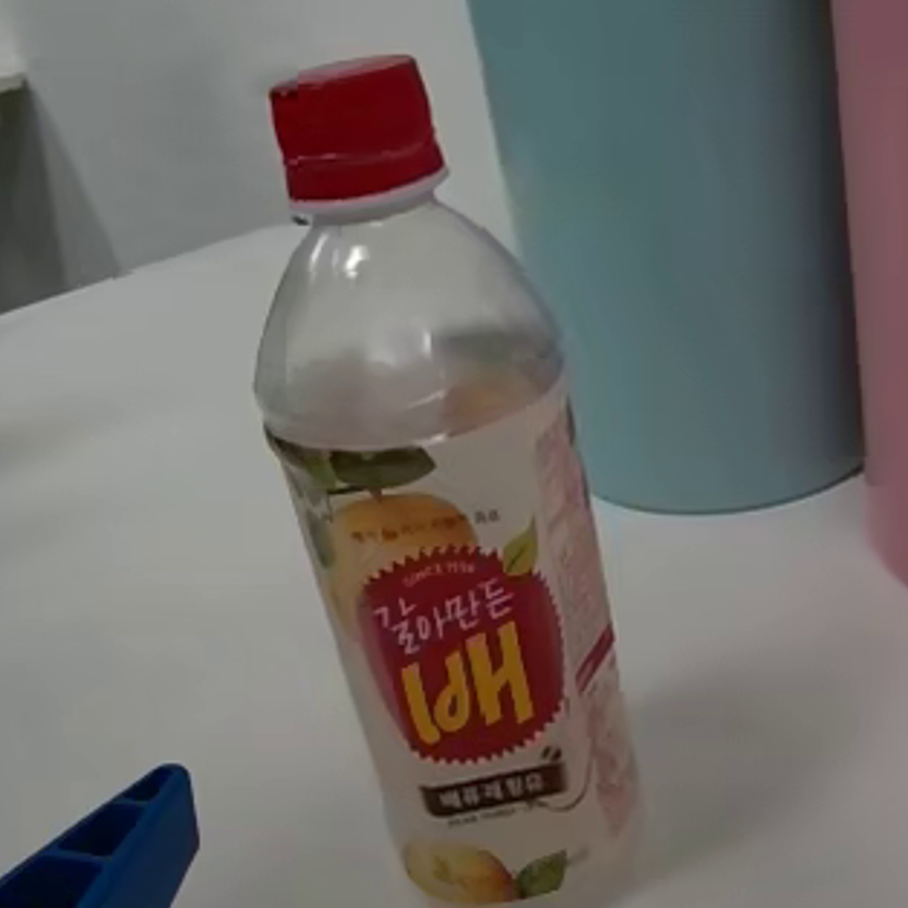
Input: If you wanted to hide one of these under the other, which would go underneath, the red cap located at (360,125) or the bottle located at (420,429)?
Output: the red cap
Input: Which of the red cap located at (360,125) or the bottle located at (420,429) would need the larger backdrop to be photographed in full?
Output: the bottle
